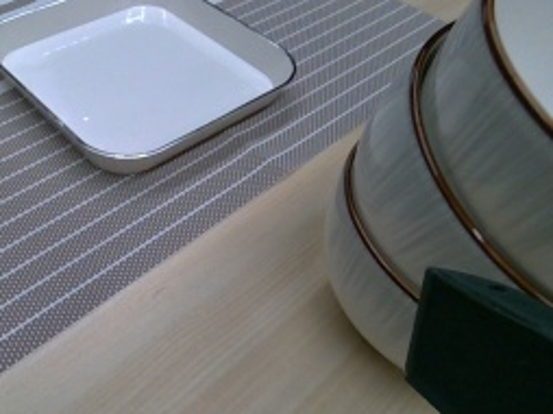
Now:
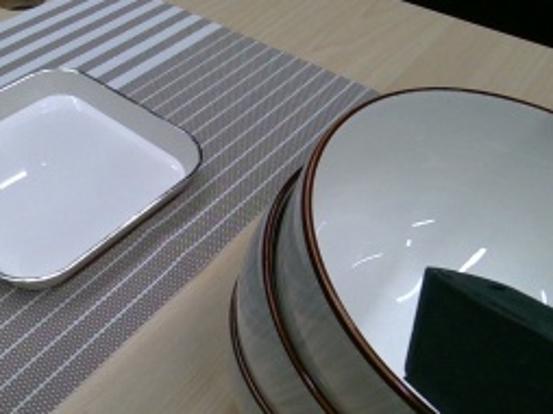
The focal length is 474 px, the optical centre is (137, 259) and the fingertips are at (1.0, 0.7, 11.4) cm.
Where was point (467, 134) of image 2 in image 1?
out of view
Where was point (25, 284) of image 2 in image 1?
[111, 164]
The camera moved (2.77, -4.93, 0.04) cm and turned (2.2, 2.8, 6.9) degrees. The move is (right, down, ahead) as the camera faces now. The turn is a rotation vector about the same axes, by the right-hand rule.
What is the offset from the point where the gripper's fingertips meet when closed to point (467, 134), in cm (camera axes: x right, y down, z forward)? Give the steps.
Same point in image 1: out of view, so can't triangulate
Estimated depth ≈ 14.8 cm
Right of the camera = (x - centre x) · depth / focal length = (467 - 137) · 14.8 / 474 = 10.3 cm
Down from the camera = (y - centre y) · depth / focal length = (134 - 259) · 14.8 / 474 = -3.9 cm
Offset = (right, down, depth) - fingertips = (10.3, -3.9, 14.8) - (1.0, 0.7, 11.4) = (9.3, -4.6, 3.4) cm
Between the fingers? no
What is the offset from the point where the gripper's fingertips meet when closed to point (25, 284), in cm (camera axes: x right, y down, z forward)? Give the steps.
Same point in image 1: (111, 164)
Lens distortion: small
With the camera's turn undone = (111, 164) rotated by (-2.2, -2.8, -6.9) degrees = (78, 188)
Shift in y = 188 - 284 = -96 px
Pixels from centre = 188 - 259 = -71 px
Depth = (focal length · move down - pixels from centre · move ahead) / shift = (474 · (-4.93) - (-71) · 0.04) / (-96) = (-2336.82 - (-2.84)) / (-96) = -2333.98 / (-96) = 24.3 cm
Right of the camera = (x - centre x) · depth / focal length = (25 - 137) · 24.3 / 474 = -5.7 cm
Down from the camera = (y - centre y) · depth / focal length = (284 - 259) · 24.3 / 474 = 1.3 cm
Offset = (right, down, depth) - fingertips = (-5.7, 1.3, 24.3) - (1.0, 0.7, 11.4) = (-6.7, 0.6, 12.9) cm
Between the fingers? no
